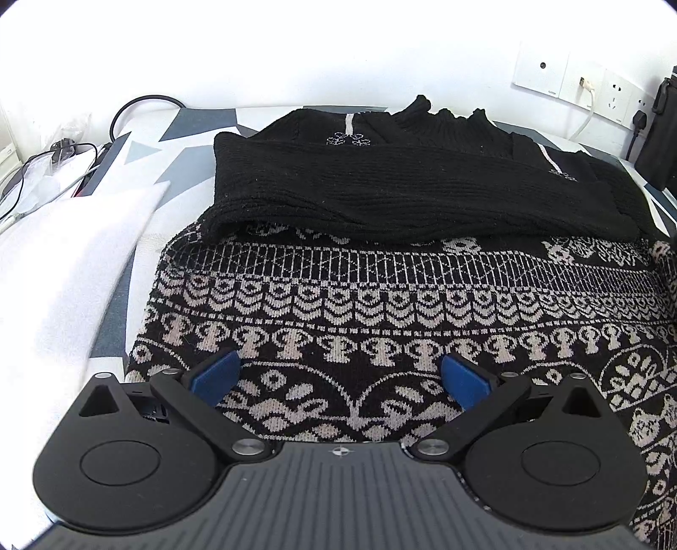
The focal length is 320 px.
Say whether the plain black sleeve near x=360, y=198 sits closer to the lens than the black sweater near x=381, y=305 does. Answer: No
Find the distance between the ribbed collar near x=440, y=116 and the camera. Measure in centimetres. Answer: ~33.6 centimetres
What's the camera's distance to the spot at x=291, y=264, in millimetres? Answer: ~188 millimetres
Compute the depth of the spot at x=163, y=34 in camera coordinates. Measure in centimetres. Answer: ~27.6 centimetres
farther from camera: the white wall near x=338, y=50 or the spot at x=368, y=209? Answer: The white wall near x=338, y=50
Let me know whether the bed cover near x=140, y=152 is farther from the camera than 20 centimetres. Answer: Yes
